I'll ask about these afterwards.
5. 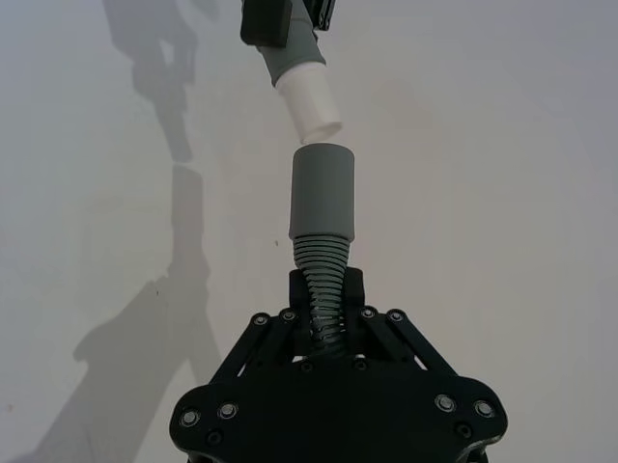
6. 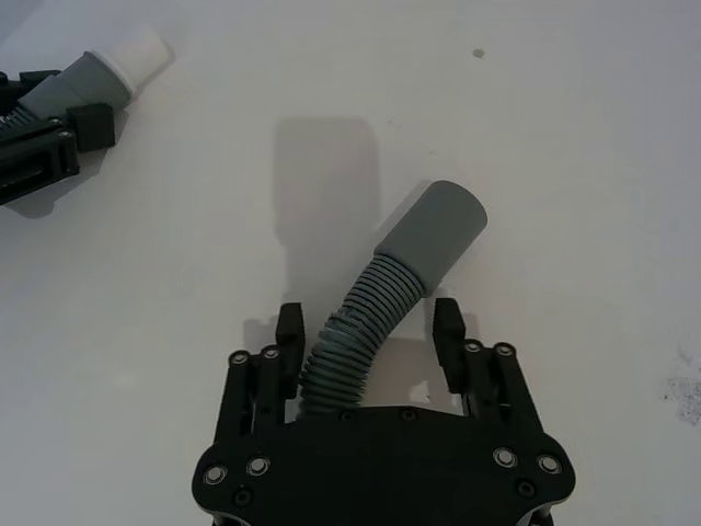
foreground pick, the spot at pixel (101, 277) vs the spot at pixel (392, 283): spot at pixel (392, 283)
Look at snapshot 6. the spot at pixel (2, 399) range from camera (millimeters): 183
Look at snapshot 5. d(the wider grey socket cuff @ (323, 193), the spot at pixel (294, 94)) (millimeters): 51
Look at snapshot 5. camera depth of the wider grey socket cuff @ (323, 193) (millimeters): 165
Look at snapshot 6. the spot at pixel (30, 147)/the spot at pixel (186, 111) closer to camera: spot at pixel (30, 147)
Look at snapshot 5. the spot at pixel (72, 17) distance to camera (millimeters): 218
